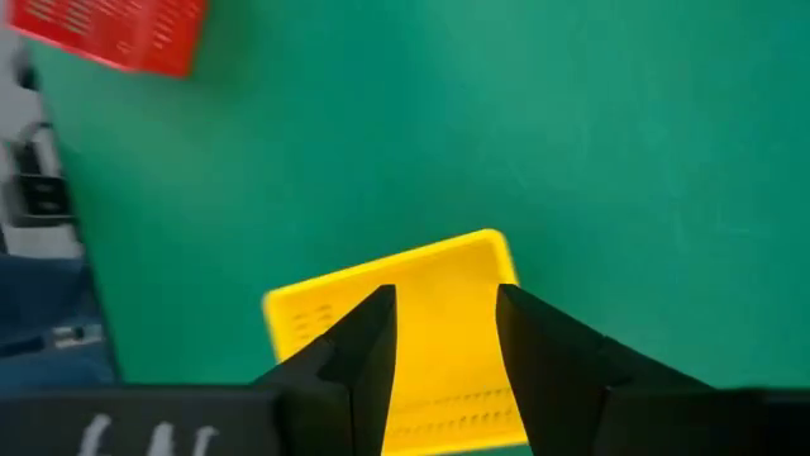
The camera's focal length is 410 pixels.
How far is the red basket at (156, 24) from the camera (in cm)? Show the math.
Real span: about 13.1 cm
Opposite edges: (36, 38), (195, 38)
Span in pixels = 195 - 36 = 159 px
Depth = focal length * real span / span in pixels = 410 * 13.1 / 159 = 33.8 cm
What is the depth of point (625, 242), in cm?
24.6
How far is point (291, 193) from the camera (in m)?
0.32
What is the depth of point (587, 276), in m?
0.25
